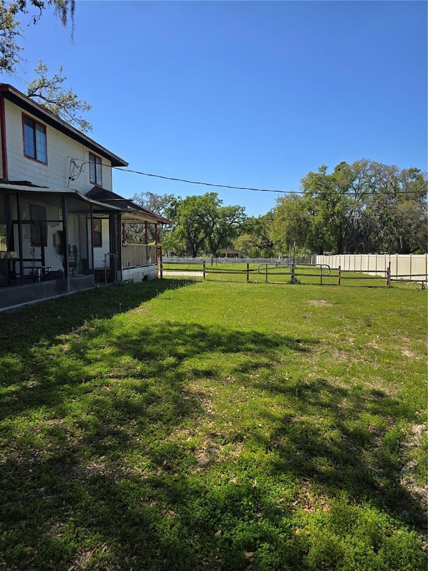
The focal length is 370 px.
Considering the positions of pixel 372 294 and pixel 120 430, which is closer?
pixel 120 430

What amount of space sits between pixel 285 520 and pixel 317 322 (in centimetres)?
644

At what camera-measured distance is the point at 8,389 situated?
161 inches

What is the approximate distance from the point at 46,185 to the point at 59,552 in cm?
1205

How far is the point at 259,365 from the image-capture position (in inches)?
206

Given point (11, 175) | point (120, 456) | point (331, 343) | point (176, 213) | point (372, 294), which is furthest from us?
point (176, 213)

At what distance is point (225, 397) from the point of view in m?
4.12

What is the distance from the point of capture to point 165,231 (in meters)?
71.1

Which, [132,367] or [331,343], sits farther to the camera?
[331,343]

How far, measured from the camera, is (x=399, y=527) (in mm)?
2377

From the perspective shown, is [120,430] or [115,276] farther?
[115,276]

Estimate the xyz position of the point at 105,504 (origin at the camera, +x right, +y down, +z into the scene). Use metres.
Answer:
(-0.72, 1.45, 2.45)

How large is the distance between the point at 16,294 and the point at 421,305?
11449 mm

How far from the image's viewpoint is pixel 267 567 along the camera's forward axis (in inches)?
80.6

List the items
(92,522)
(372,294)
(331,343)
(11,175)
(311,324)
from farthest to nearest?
(372,294), (11,175), (311,324), (331,343), (92,522)

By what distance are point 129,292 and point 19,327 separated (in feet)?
17.0

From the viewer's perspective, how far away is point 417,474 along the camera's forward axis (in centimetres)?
294

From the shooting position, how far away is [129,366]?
194 inches

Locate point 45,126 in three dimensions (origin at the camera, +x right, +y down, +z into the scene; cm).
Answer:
(-552, -521, 1205)

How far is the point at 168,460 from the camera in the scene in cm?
296

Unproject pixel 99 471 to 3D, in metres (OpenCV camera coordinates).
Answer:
(-0.87, 1.41, 2.79)

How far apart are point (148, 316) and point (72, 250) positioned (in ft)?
22.6

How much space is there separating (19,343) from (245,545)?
188 inches
